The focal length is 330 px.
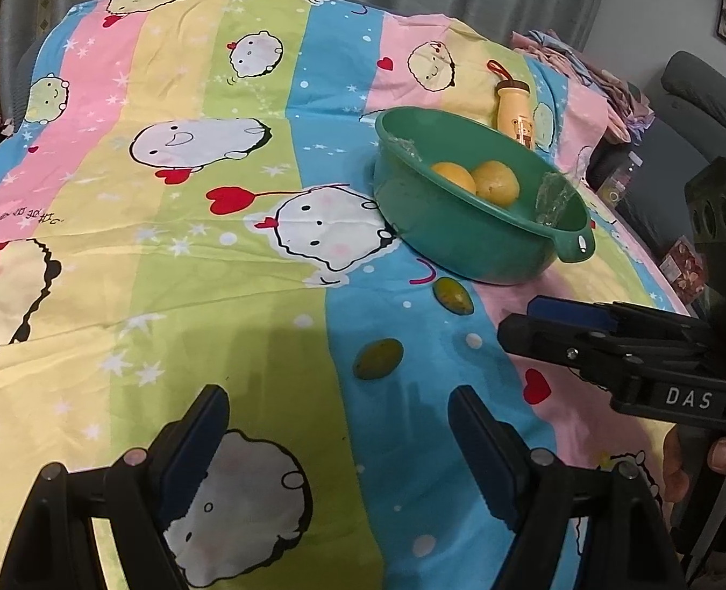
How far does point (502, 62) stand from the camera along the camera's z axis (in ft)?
1.569

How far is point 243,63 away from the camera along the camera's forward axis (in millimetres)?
363

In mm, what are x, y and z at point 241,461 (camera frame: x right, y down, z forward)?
(-55, 76, 129)

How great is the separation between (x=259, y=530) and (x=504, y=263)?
21.8cm

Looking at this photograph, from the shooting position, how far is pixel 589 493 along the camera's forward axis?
58mm

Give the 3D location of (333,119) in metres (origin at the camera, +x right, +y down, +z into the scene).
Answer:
(-0.041, -0.259, 0.435)

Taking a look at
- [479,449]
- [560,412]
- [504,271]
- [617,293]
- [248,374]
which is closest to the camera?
[479,449]

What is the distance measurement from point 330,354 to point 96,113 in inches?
18.71

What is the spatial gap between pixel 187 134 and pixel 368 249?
26.8 centimetres

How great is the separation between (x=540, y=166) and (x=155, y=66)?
51.4cm

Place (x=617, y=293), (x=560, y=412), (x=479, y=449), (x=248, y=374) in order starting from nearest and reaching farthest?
(x=479, y=449) < (x=248, y=374) < (x=560, y=412) < (x=617, y=293)

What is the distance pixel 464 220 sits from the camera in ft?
0.669

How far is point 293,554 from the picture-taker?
10.3cm

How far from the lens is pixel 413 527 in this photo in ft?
0.404

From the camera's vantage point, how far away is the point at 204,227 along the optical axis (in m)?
0.221

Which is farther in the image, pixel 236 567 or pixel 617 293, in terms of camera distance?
pixel 617 293

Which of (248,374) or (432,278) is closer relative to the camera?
(248,374)

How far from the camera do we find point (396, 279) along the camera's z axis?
0.231 meters

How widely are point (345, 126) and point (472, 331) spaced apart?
0.338m

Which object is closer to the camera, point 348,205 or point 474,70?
point 348,205

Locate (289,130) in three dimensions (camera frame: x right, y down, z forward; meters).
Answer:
(-0.088, -0.204, 0.366)

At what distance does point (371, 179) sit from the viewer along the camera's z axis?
0.319 meters

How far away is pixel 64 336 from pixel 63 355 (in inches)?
0.53
